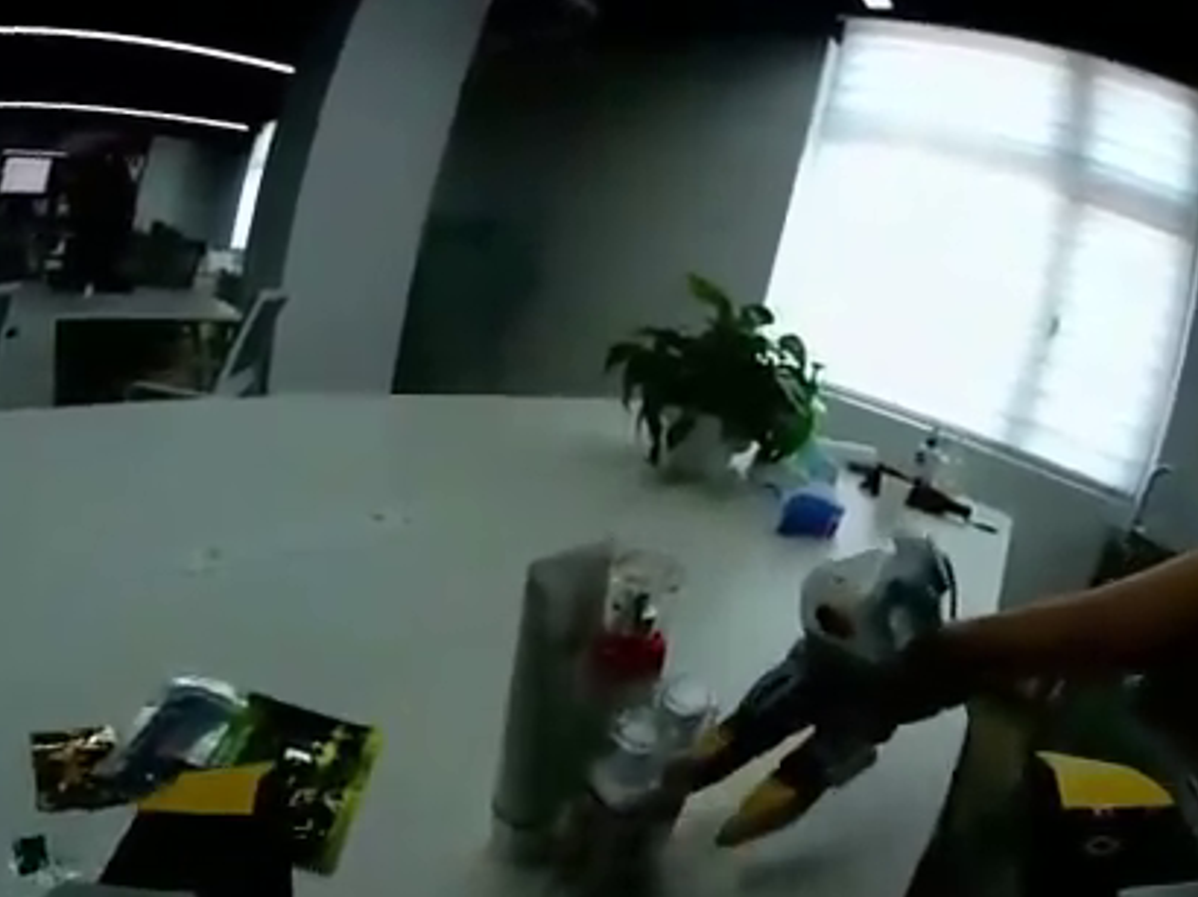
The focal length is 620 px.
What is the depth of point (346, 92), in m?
2.193
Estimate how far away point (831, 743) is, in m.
0.323
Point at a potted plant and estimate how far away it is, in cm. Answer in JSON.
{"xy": [720, 387], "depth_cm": 105.6}
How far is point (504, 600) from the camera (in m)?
0.555
